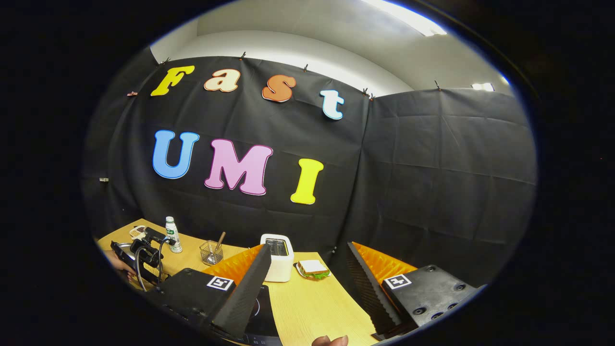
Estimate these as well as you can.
**Work out how far the spot at (x=320, y=111) is from the camera's viewpoint. (Unit: cm) Tell me briefly.**
99.8 centimetres, roughly.

**The spot at (x=426, y=216) from the spot at (x=320, y=111), distance (cm)? Tell me briefly.**
Approximately 101.4 centimetres.

**I want to know how far the spot at (x=398, y=84) is from the spot at (x=313, y=75). (Unit: cm) Tell me briefly.**
That's roughly 154.5 centimetres.

